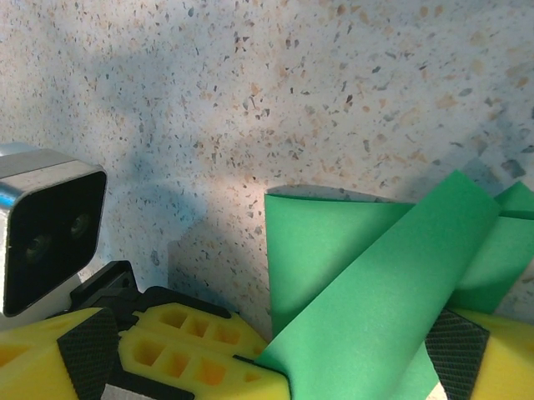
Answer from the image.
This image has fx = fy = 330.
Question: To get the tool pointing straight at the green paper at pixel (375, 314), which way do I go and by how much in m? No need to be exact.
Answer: 0.03 metres right, 0.00 metres up

